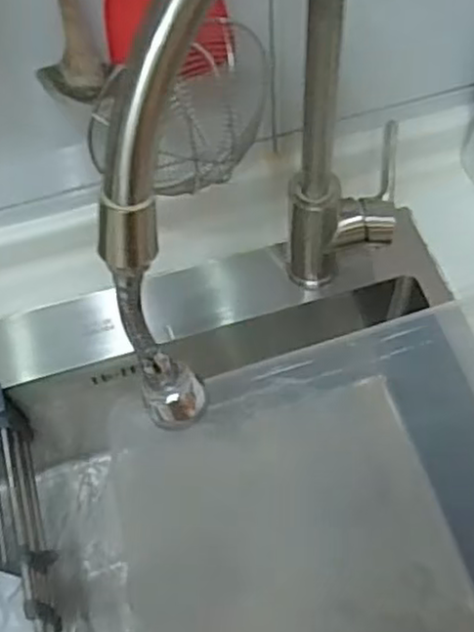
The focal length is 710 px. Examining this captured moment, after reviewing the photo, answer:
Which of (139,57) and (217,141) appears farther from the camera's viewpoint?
(217,141)

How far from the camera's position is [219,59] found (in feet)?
1.635

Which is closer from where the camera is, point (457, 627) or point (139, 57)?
point (139, 57)

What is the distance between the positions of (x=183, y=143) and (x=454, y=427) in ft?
1.213

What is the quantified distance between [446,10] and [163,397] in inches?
15.71

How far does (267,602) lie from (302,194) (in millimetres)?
417

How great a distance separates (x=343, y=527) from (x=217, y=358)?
0.740 ft

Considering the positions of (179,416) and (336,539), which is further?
(336,539)

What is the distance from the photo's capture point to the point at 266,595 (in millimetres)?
726

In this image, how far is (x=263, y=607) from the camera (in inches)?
28.36

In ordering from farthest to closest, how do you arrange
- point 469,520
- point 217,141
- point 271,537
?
1. point 271,537
2. point 469,520
3. point 217,141

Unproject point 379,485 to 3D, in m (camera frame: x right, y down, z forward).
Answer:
(0.151, 0.180, 0.746)

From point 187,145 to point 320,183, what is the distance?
0.407ft

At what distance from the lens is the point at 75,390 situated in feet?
2.610

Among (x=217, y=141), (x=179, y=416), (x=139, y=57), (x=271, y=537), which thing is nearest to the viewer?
(x=139, y=57)

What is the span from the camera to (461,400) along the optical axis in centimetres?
63.2

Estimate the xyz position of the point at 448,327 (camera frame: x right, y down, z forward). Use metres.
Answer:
(0.188, 0.011, 0.638)

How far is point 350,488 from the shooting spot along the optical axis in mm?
753

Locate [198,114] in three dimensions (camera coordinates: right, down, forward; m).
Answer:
(-0.026, -0.138, 0.501)

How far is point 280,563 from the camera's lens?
2.417 ft

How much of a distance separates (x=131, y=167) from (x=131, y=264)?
53mm

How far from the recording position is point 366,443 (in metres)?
0.764

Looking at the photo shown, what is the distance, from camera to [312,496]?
0.757 meters
